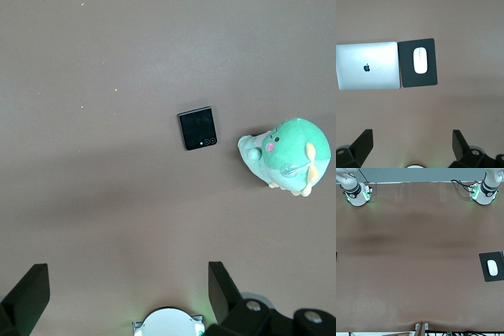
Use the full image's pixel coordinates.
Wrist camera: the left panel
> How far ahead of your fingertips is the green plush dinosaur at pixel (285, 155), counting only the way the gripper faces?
~280 mm
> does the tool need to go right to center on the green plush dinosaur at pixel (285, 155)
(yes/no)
yes
